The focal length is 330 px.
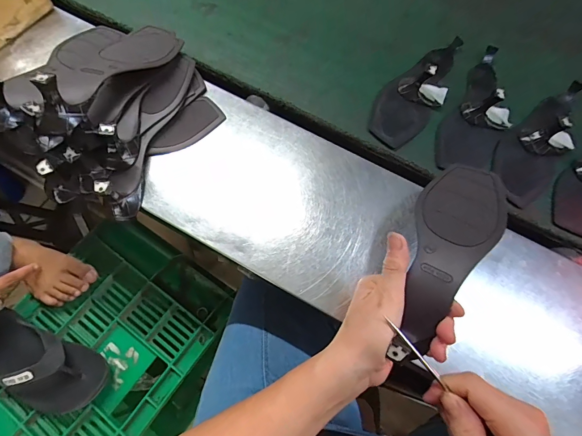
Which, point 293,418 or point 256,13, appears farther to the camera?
point 256,13

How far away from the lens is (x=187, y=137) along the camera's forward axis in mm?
432

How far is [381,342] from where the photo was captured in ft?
0.863

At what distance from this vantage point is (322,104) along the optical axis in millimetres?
481

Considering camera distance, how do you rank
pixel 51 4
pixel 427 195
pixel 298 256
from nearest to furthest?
pixel 427 195, pixel 298 256, pixel 51 4

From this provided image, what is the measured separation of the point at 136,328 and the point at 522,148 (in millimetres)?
656

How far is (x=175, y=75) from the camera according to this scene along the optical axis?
44.2 centimetres

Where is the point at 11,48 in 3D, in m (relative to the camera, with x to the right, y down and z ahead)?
(-0.401, -0.243, 0.478)

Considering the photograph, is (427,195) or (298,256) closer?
(427,195)

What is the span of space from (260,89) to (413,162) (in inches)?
9.58

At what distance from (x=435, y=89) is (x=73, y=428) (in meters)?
0.741

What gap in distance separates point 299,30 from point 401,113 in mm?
223

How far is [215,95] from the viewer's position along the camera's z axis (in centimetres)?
45.9

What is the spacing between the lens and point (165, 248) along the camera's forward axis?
64.1 cm

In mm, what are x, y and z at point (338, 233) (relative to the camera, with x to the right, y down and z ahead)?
(55, 19, 391)

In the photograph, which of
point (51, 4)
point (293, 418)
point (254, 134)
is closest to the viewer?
point (293, 418)

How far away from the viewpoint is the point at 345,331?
27.7cm

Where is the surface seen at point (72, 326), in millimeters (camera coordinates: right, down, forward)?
(-365, 181, 554)

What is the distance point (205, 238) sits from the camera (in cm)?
38.0

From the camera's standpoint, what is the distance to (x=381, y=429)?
30.58 inches

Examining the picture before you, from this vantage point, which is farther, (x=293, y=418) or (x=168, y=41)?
(x=168, y=41)

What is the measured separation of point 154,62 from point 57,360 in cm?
44.2

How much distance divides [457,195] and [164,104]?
0.363m
